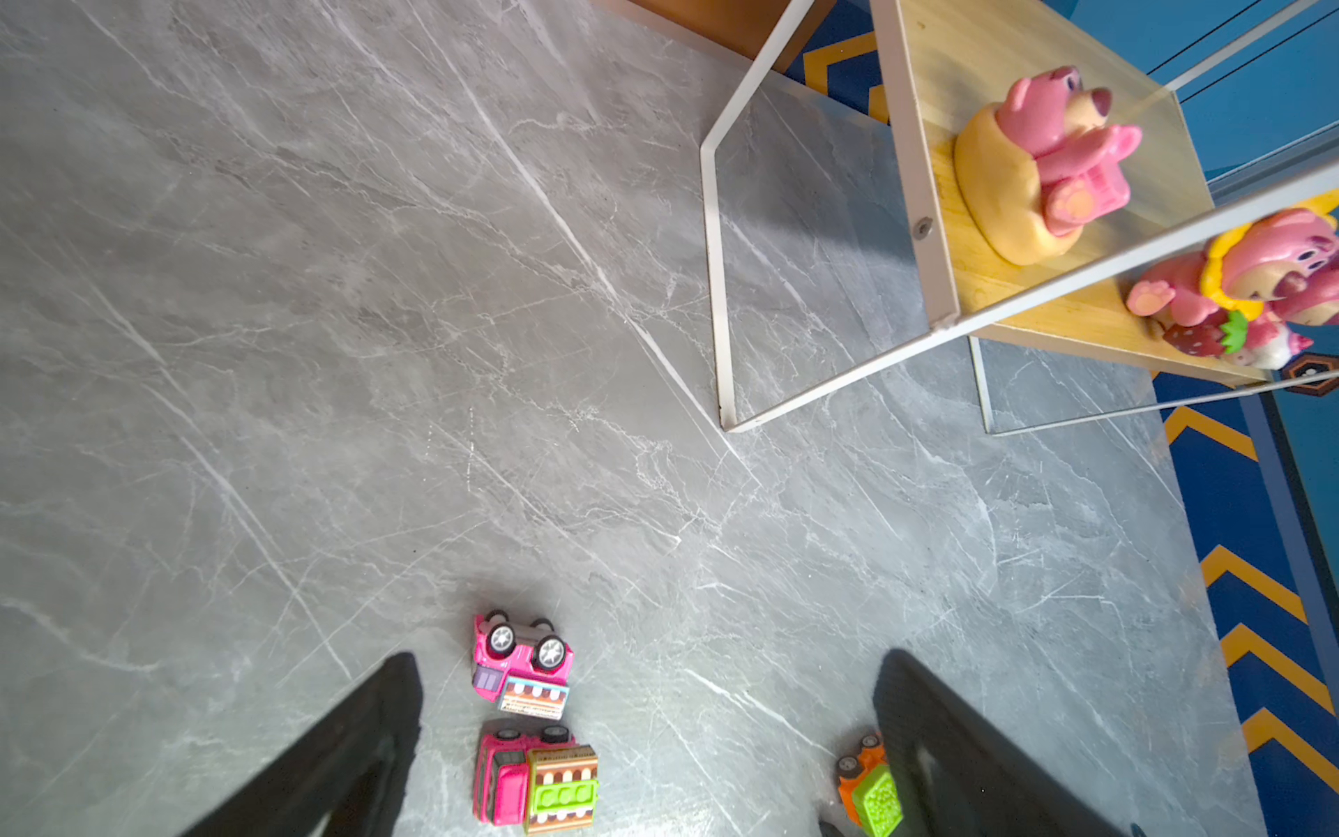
(1) Which is nearer in depth, the pink toy car seen at (x=523, y=658) or the orange car seen at (x=867, y=789)?
[1] the orange car [2] the pink toy car
Solution: [2]
(2) Could you tell me the width of the pink toy car seen at (x=523, y=658)?
[1] 1.0 centimetres [2] 4.4 centimetres [3] 2.7 centimetres [4] 1.6 centimetres
Solution: [2]
